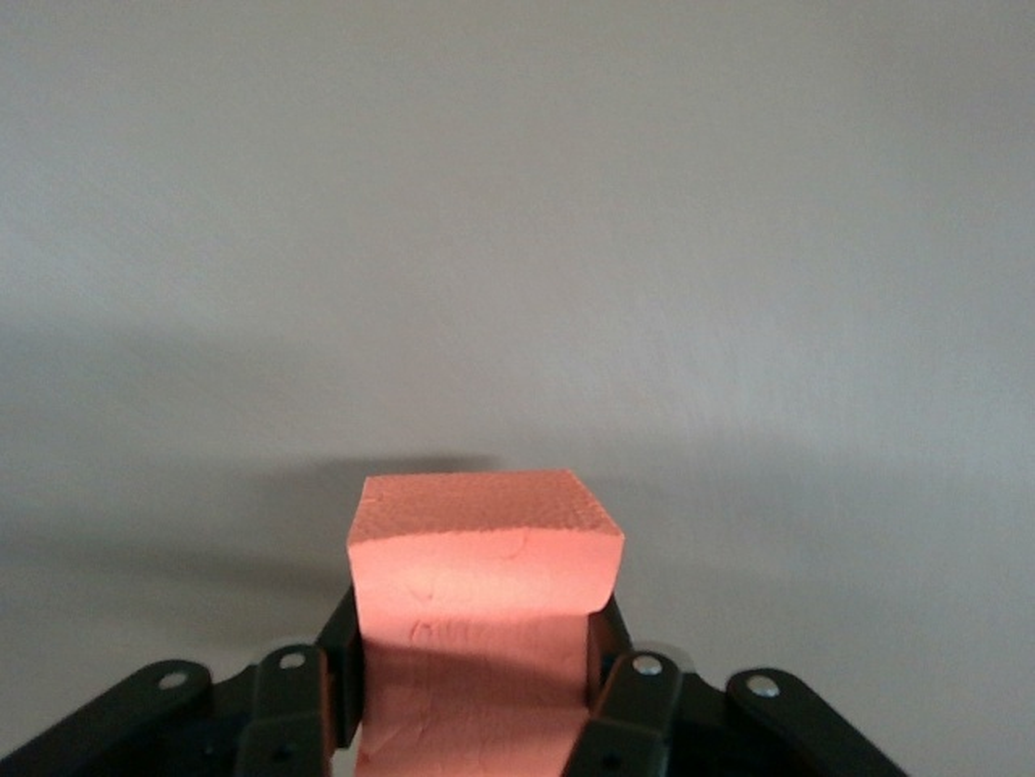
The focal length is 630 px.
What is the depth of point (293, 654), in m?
0.120
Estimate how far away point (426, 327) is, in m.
0.218
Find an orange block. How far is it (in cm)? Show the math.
Pixel: (482, 570)
Opposite edges: (359, 624), (586, 624)
Apparent size = 586 − 359 = 227 px
True size ≈ 4.8 cm
Depth = focal length × true size ÷ apparent size = 630 × 4.8 ÷ 227 = 13.3 cm
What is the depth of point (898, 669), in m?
0.259
